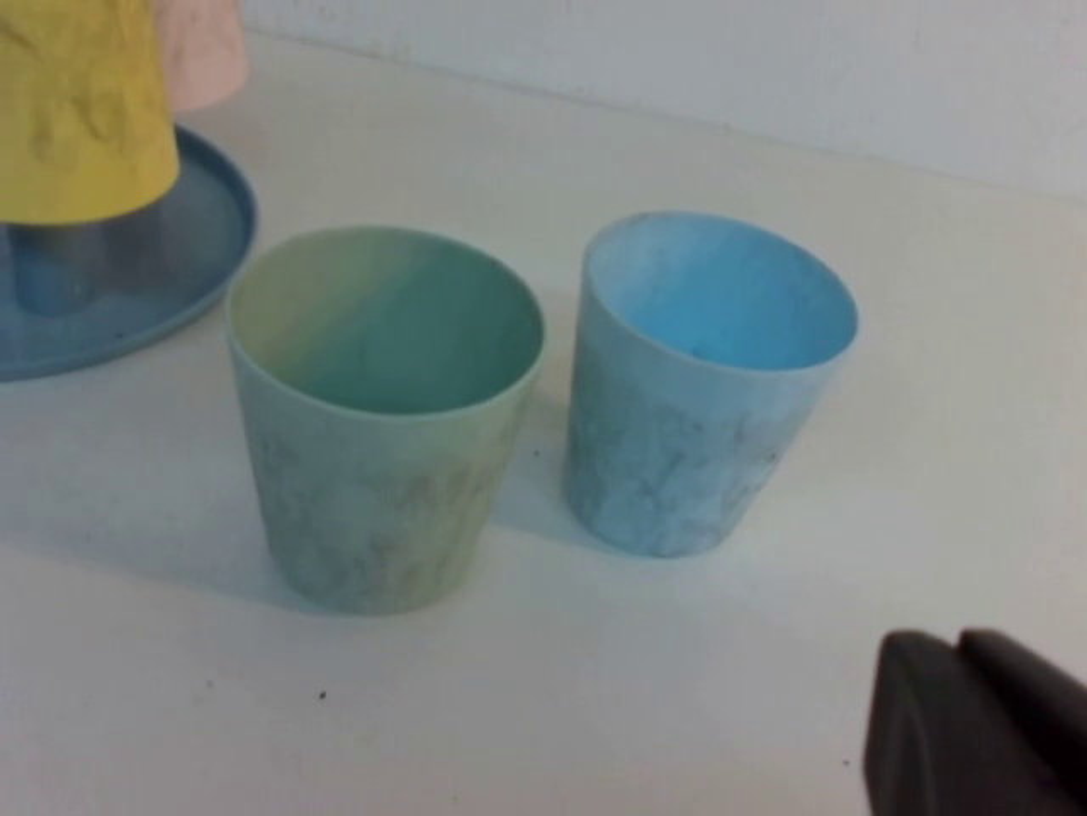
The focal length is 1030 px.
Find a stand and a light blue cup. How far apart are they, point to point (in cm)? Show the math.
Stand: pixel (126, 281), depth ≈ 38.2 cm
Light blue cup: pixel (705, 391), depth ≈ 27.4 cm
Gap in the image plane ≈ 20.1 cm
Depth gap = 38.2 - 27.4 = 10.8 cm
Distance = √(gap in the image plane² + depth gap²) = √(20.1² + 10.8²) = 22.8 cm
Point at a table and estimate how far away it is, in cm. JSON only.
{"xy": [681, 682], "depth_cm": 29.6}
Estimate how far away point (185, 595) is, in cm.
28.7
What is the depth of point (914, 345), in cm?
45.3
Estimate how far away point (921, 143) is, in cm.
58.9
